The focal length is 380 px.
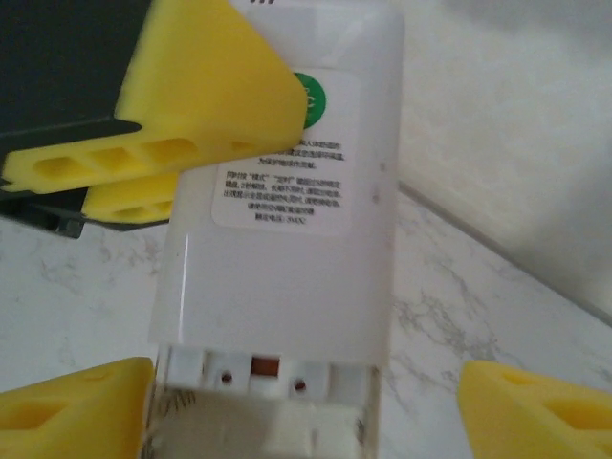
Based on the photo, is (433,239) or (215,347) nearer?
(215,347)

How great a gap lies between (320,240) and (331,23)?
0.184 ft

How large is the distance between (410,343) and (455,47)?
34.7 cm

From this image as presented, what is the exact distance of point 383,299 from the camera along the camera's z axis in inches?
3.24

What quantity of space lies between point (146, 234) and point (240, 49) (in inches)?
18.31

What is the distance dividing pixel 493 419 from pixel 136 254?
1.546ft

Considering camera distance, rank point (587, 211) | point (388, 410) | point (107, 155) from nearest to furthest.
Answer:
point (107, 155), point (388, 410), point (587, 211)

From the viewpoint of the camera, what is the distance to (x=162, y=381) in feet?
0.26

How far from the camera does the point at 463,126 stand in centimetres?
48.2

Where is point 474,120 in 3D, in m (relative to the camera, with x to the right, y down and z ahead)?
(0.211, -0.139, 0.467)

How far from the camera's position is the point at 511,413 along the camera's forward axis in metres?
0.07

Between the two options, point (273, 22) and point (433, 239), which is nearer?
point (273, 22)

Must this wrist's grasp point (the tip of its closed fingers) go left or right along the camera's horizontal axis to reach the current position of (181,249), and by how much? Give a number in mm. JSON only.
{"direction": "left", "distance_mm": 28}

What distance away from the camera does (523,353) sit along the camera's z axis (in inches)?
16.75

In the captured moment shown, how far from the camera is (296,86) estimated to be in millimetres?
87

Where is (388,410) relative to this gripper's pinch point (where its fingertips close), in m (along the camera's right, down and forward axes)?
(0.083, 0.143, 0.282)

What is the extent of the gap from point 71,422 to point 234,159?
2.26 inches

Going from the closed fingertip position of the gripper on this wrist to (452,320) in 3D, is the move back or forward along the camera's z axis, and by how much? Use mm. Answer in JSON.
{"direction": "forward", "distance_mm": 353}

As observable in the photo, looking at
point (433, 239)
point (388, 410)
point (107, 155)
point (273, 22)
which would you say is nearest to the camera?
point (107, 155)

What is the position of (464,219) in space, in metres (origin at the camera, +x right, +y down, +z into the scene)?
(0.234, -0.019, 0.554)

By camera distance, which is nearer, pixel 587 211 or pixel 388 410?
pixel 388 410

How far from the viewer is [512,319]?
1.486ft

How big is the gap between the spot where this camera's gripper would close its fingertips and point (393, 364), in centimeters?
34.4

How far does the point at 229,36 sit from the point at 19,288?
0.49 m

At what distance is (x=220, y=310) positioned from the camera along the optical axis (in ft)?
0.26

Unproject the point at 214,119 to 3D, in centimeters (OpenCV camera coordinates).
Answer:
(-1.8, -2.2, 7.2)

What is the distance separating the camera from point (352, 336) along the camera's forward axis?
78mm
